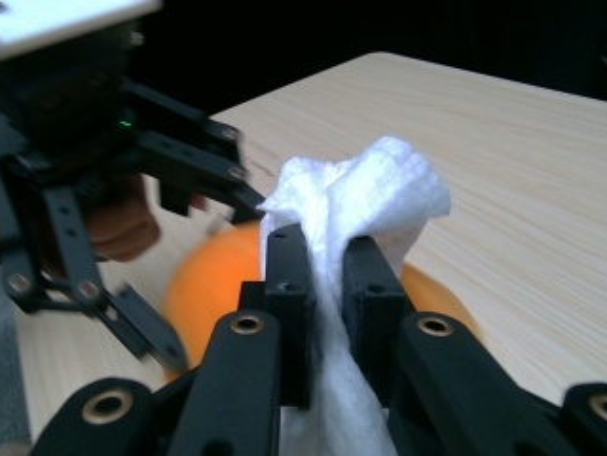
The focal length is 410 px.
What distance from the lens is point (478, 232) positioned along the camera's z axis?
32.8 centimetres

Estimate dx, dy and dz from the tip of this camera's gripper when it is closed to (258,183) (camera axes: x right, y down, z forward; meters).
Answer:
(-0.047, -0.052, 0.310)

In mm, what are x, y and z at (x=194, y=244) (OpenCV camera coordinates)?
(-97, 14, 360)

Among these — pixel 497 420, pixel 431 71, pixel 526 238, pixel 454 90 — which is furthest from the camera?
pixel 431 71

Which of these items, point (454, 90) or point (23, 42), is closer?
point (23, 42)

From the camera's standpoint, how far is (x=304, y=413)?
8.0 centimetres

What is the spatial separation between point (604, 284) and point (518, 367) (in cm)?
9.2

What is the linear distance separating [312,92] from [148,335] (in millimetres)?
515

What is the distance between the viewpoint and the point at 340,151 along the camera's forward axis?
0.454 m

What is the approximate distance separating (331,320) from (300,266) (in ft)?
0.046

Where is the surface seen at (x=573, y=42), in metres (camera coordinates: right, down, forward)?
(0.804, -0.552, 1.281)

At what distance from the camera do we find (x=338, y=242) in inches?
3.66

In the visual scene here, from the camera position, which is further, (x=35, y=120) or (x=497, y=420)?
(x=35, y=120)

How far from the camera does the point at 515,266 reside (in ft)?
0.975

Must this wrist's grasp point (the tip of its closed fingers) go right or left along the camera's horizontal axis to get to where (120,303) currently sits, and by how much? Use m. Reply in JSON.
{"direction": "left", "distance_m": 0.064}

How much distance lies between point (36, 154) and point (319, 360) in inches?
5.49

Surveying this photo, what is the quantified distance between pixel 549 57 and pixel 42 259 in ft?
5.084

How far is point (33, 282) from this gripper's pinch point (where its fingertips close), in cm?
9.6

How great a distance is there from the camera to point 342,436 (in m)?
0.075

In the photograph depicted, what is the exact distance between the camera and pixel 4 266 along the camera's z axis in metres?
0.134

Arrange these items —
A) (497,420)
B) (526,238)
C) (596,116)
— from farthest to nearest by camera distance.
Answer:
(596,116) > (526,238) > (497,420)

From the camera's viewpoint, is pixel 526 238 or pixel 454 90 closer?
pixel 526 238

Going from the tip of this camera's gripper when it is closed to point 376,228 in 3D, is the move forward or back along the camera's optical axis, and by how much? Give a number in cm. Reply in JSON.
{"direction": "back", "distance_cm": 1.7}

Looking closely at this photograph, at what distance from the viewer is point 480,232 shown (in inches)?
12.91

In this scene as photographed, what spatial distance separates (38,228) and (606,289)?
0.323 m

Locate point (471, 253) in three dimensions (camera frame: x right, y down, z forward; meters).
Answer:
(0.123, 0.019, 0.313)

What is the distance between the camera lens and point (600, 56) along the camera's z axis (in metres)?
1.356
